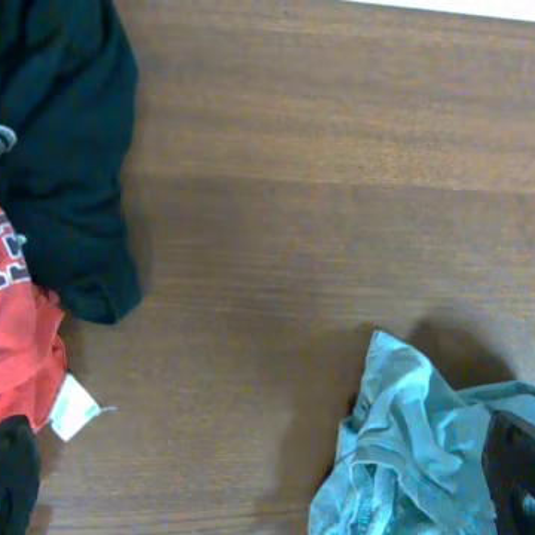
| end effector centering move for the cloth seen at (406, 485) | 9.3 centimeters right, 19.1 centimeters down |
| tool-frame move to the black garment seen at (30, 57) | 14.5 centimeters left, 5.9 centimeters up, 25.5 centimeters forward |
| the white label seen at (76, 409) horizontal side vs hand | left |
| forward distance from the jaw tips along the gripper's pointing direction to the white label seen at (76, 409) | 18.8 centimeters |
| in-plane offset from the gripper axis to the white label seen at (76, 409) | 13.1 centimeters left, 16.5 centimeters down |
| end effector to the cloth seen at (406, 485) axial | 14.7 centimeters |
